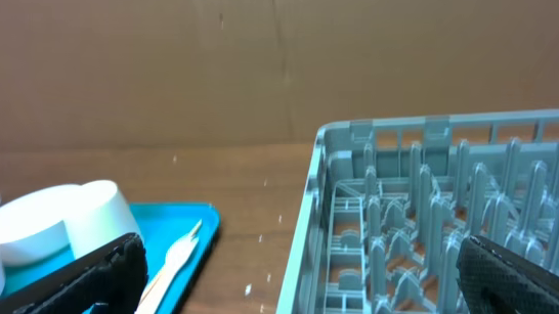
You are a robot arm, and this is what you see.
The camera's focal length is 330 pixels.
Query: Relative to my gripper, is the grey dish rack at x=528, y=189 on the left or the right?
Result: Right
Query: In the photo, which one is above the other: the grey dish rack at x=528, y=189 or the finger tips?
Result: The grey dish rack at x=528, y=189
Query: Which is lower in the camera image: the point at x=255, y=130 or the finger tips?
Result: The finger tips
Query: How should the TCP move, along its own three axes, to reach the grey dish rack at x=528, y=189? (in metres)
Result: Right 0.227 m; down 0.121 m; forward 0.207 m
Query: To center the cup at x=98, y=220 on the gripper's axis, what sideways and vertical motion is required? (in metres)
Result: Left 0.223 m; down 0.167 m
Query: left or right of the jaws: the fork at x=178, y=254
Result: Left
